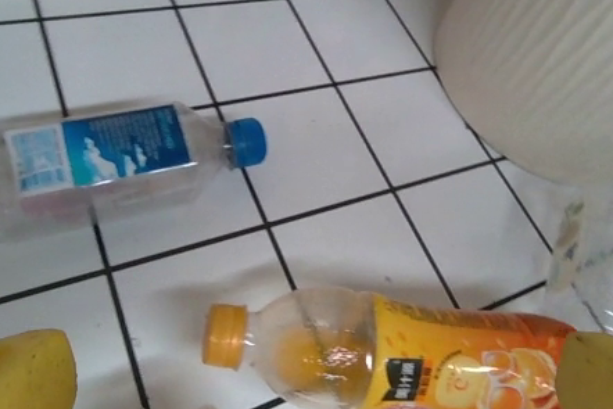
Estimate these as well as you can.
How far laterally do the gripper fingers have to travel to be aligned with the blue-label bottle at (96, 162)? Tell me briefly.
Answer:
It comes to 0.113 m left.
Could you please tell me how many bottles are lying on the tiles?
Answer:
There are two bottles lying on the tiles.
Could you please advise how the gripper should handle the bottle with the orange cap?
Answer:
Please grip it gently around its body so that the plastic isn't crushed.
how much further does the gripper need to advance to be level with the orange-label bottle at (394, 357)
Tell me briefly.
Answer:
Close to 0.126 m.
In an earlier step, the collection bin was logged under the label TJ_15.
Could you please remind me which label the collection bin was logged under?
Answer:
TJ_15
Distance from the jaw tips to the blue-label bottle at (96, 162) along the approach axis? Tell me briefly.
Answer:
Approx. 0.185 m.
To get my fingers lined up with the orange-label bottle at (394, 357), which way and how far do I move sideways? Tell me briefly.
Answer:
0.040 m right to line up with the orange-label bottle at (394, 357).
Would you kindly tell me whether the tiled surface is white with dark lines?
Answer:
Yes, it is.
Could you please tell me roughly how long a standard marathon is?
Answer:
About 42.2 kilometres
